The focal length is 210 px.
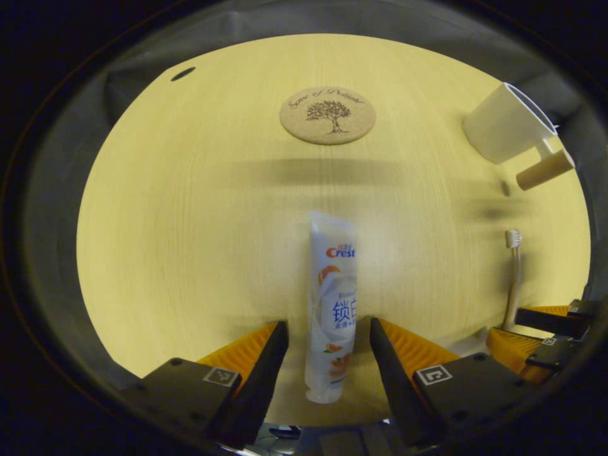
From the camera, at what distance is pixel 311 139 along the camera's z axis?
0.164m

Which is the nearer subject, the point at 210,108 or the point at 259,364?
the point at 259,364

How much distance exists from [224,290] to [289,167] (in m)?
0.122

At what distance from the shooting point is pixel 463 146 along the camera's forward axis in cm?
15.7

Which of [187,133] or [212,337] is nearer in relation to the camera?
[212,337]

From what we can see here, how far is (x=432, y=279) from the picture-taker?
135 mm

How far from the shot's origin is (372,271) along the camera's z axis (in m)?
0.140

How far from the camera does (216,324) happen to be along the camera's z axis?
0.138 m

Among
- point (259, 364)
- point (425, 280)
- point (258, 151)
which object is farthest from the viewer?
point (258, 151)

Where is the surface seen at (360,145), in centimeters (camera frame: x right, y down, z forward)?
(4.8, -8.3, 16.2)

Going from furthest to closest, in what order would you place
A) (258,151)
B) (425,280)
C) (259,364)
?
(258,151), (425,280), (259,364)

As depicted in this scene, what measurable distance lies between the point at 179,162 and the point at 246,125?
0.259ft

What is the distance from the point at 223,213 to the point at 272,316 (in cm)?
9.8

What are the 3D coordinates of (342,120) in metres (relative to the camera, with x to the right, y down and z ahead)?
(0.034, -0.119, 0.168)

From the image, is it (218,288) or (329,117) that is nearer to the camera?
(218,288)

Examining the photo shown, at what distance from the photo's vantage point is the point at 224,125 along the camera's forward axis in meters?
0.174

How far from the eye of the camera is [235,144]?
16.8cm

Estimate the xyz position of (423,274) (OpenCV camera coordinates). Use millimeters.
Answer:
(94, 42, 137)

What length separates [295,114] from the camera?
17.2 centimetres

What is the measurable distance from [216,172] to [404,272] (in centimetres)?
18.2

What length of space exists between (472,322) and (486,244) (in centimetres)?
8.8

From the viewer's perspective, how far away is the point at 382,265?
0.461 ft

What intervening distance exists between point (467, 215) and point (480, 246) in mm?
36
